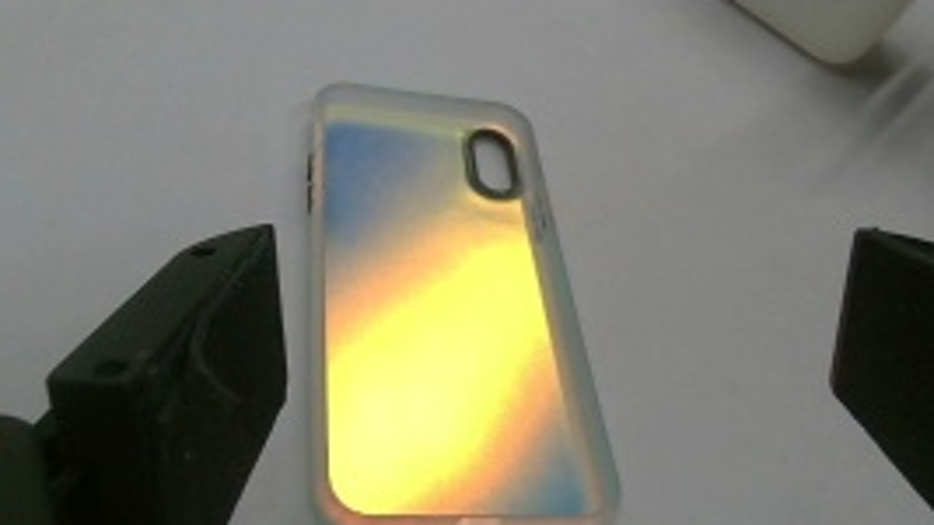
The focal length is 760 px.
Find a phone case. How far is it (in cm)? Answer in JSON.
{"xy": [460, 432], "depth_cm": 18.8}
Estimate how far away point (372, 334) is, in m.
0.199
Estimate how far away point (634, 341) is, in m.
0.225
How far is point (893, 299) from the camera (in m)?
0.094
